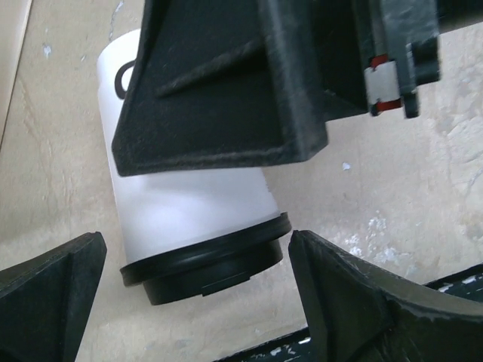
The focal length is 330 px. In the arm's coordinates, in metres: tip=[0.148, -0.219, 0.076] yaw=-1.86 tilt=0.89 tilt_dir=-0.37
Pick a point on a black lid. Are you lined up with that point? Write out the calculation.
Black lid: pixel (198, 269)
Where the gripper would land if it went straight down: (198, 238)
Error right in the picture: about -0.001 m
Error up in the picture: about -0.007 m
Picture right, in the arm's axes = (cos(yaw), sin(yaw)) = (cos(-1.86), sin(-1.86)) = (-0.285, -0.958)
Picture up, in the arm's axes = (-sin(yaw), cos(yaw)) = (0.958, -0.285)
Move = error right * picture right + error up * picture up = -0.001 * (-0.285, -0.958) + (-0.007) * (0.958, -0.285) = (-0.006, 0.003) m
Goal = tip + move = (0.148, -0.219) + (-0.006, 0.003) = (0.142, -0.216) m
Length of the move = sqrt((-0.006)^2 + 0.003^2) = 0.007 m
Lined up (within 0.02 m)? 0.007 < 0.02, so yes
